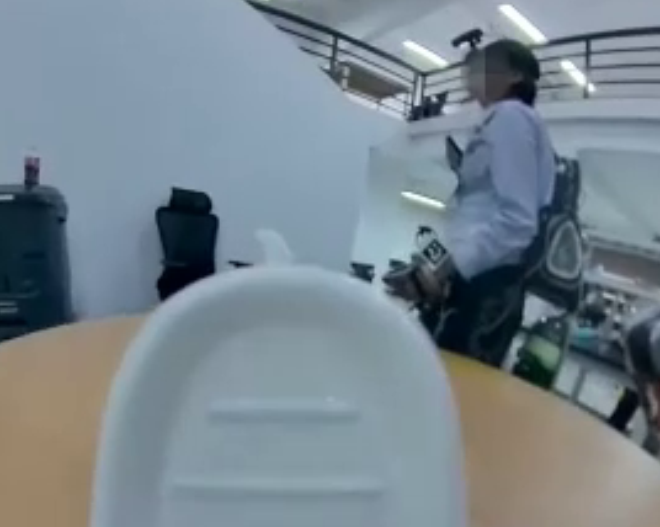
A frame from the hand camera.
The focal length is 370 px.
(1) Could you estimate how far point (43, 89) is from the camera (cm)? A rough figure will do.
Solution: 163 centimetres
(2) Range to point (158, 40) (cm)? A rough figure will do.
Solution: 197 centimetres
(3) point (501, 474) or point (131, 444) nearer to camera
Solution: point (131, 444)
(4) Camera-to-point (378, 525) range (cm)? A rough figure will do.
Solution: 6 centimetres
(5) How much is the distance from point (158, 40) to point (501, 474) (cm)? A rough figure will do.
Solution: 251 centimetres
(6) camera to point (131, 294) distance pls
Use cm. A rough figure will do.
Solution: 204 centimetres
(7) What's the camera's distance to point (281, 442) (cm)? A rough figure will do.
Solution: 6 centimetres
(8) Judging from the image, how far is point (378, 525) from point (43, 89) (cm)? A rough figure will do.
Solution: 239 centimetres
